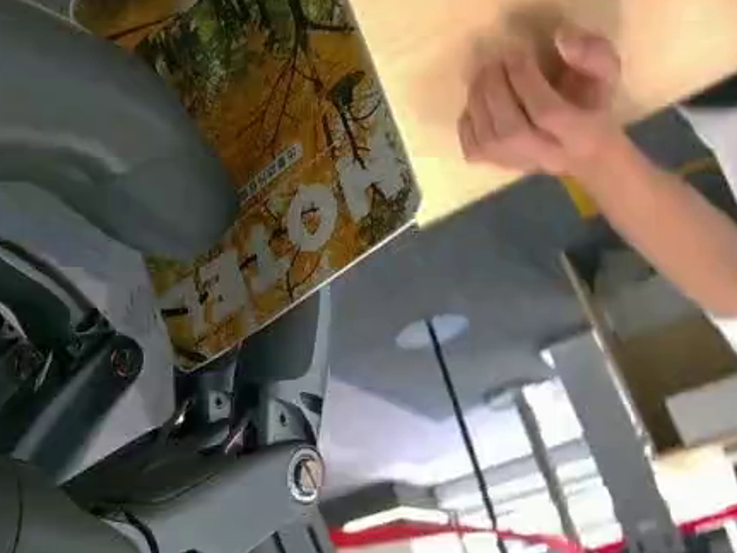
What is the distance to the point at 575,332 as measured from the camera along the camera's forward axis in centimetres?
343.1

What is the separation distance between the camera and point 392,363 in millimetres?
3197

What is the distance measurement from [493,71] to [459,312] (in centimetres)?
244.7

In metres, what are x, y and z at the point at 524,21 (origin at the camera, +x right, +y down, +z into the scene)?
(0.093, -0.158, 0.495)

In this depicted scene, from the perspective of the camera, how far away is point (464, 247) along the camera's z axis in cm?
249.0

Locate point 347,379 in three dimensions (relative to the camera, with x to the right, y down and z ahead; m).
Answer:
(-0.097, 0.445, 3.211)

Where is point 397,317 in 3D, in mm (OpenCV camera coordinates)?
(96, 155, 2804)

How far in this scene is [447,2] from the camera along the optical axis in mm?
462

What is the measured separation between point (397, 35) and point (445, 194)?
197 mm

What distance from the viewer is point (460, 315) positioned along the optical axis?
9.667 feet

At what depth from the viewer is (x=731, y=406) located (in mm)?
2281

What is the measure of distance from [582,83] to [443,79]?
0.09 m

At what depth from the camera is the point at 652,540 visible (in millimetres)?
3051

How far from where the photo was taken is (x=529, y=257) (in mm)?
2694

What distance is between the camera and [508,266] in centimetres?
270.0
